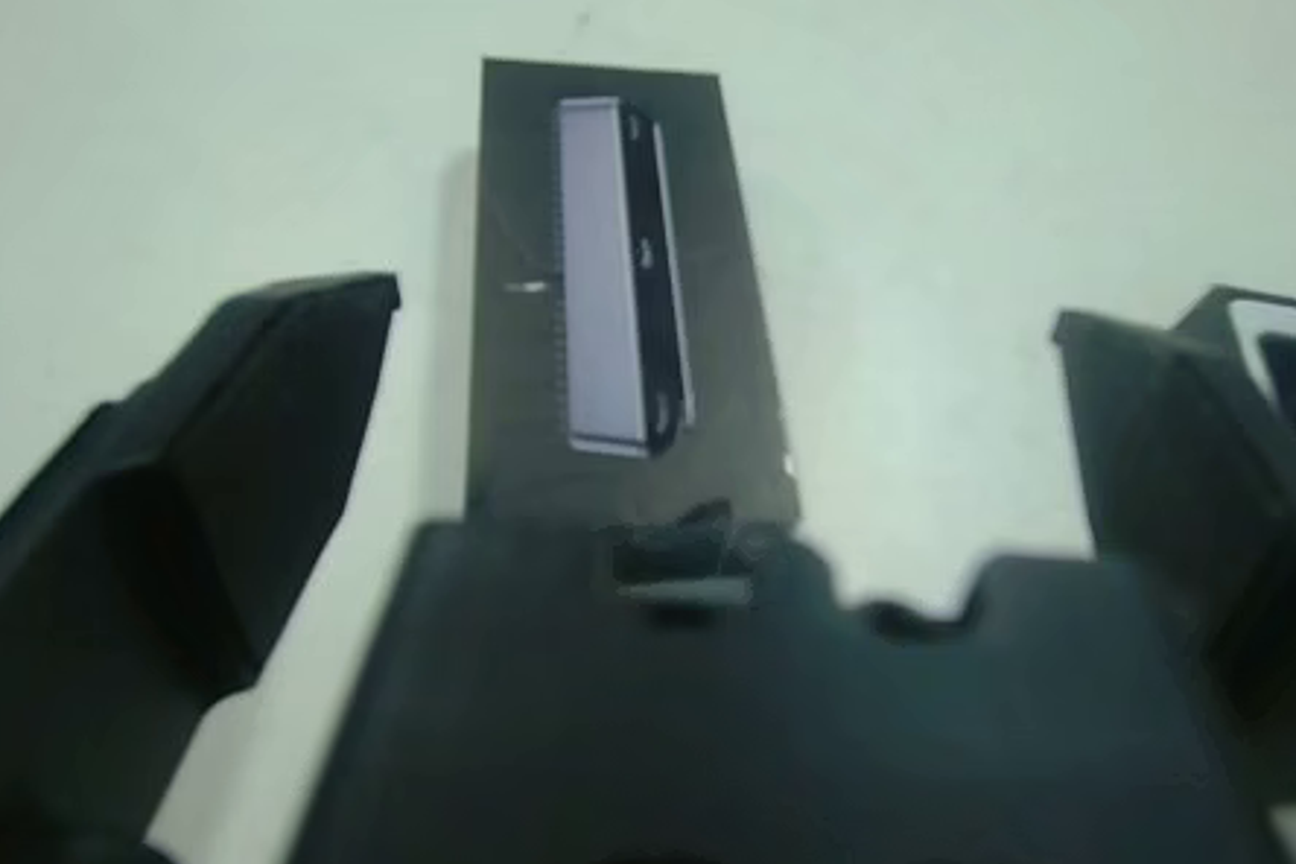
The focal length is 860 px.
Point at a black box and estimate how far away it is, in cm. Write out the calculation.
Pixel: (623, 378)
Opposite edges: (473, 291), (756, 299)
Apparent size = √((756 − 473)² + (299 − 291)²) = 283 px
Actual size ≈ 5.1 cm
Depth = focal length × actual size / apparent size = 860 × 5.1 / 283 = 15.5 cm
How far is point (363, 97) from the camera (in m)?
0.204
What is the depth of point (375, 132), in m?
0.199
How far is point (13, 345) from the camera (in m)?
0.156
